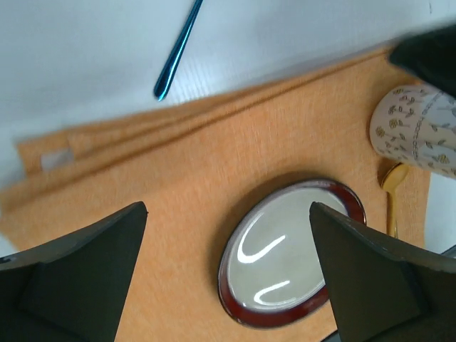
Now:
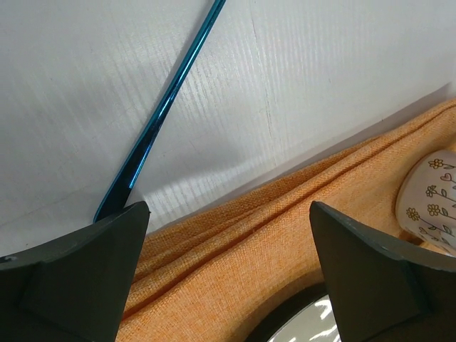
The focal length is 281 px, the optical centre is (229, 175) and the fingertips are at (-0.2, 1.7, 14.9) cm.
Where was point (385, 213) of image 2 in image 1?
[360, 135]
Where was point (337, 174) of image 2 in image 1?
[309, 81]
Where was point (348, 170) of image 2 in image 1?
[316, 79]
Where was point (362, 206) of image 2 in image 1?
[337, 122]
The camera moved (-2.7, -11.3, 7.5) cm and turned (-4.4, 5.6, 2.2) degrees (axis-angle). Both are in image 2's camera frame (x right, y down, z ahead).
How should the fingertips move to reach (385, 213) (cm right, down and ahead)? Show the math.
In image 1: (360, 135)
Lens distortion: small
With the camera's turn undone = (360, 135) rotated by (4.4, -5.6, -2.2) degrees = (328, 110)
Disparity in y = 110 - 213 = -103 px
Pixels from centre = 110 - 175 = -65 px
Depth = (focal length * move down - pixels from centre * move ahead) / disparity = (281 * (-11.3) - (-65) * 7.5) / (-103) = (-3175.3 - (-487.5)) / (-103) = -2687.8 / (-103) = 26.1 cm
Right of the camera = (x - centre x) * depth / focal length = (385 - 229) * 26.1 / 281 = 14.5 cm
Down from the camera = (y - centre y) * depth / focal length = (213 - 175) * 26.1 / 281 = 3.5 cm
From the fingertips = (right, down, depth) - fingertips = (14.5, 3.5, 26.1) - (-0.2, 1.7, 14.9) = (14.7, 1.8, 11.2) cm
If I closed now, would that point be between the fingertips? no
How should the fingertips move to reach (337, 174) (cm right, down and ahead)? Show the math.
In image 1: (309, 81)
Lens distortion: small
With the camera's turn undone = (309, 81) rotated by (4.4, -5.6, -2.2) degrees = (278, 56)
Disparity in y = 56 - 174 = -118 px
Pixels from centre = 56 - 175 = -119 px
Depth = (focal length * move down - pixels from centre * move ahead) / disparity = (281 * (-11.3) - (-119) * 7.5) / (-118) = (-3175.3 - (-892.5)) / (-118) = -2282.8 / (-118) = 19.3 cm
Right of the camera = (x - centre x) * depth / focal length = (337 - 229) * 19.3 / 281 = 7.4 cm
Down from the camera = (y - centre y) * depth / focal length = (174 - 175) * 19.3 / 281 = -0.1 cm
From the fingertips = (right, down, depth) - fingertips = (7.4, -0.1, 19.3) - (-0.2, 1.7, 14.9) = (7.6, -1.8, 4.4) cm
If I closed now, would that point be between the fingertips? no
